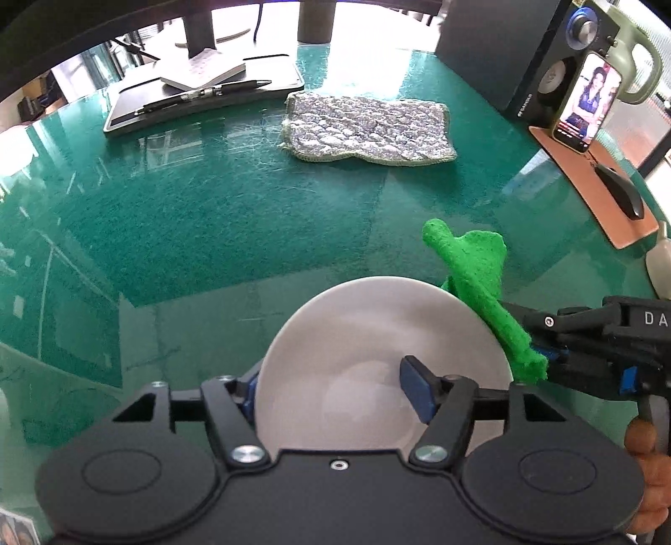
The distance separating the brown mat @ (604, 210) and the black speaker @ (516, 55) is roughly 23.3 cm.
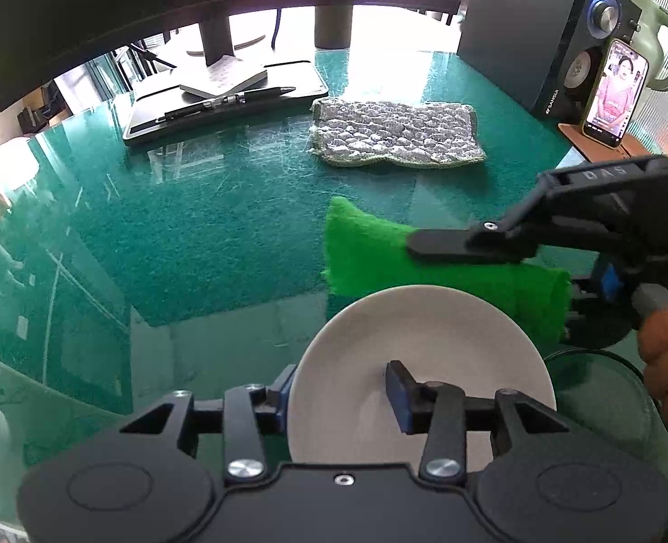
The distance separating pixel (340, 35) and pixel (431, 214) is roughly 49.4 cm.
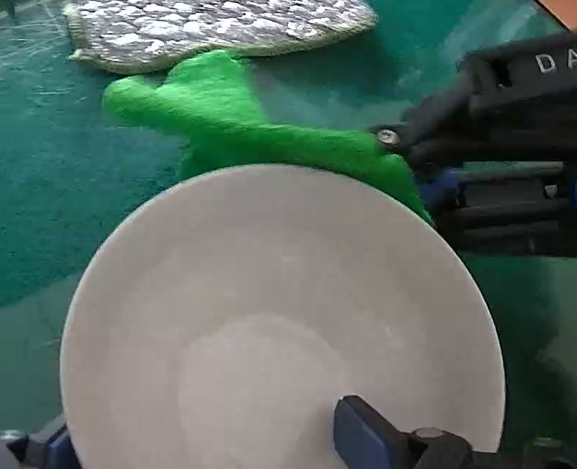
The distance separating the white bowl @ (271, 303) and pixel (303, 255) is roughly 1.5 cm.
